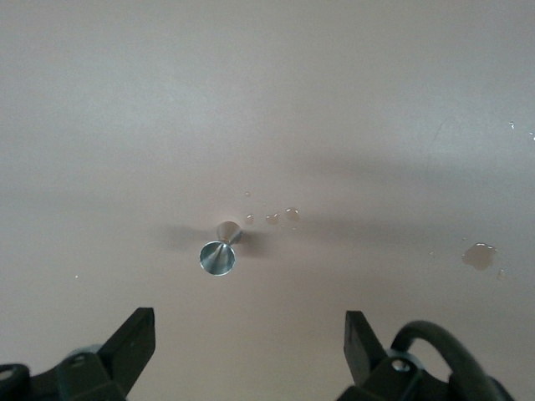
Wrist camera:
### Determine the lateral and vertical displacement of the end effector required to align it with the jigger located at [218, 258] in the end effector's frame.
left by 6.0 centimetres / down by 3.5 centimetres

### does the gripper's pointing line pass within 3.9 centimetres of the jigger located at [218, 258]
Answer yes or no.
no

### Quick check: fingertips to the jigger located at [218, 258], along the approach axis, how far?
approx. 27.1 centimetres

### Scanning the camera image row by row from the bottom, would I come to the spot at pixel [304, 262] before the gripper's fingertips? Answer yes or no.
no

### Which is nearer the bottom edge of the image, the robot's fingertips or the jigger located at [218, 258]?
the robot's fingertips

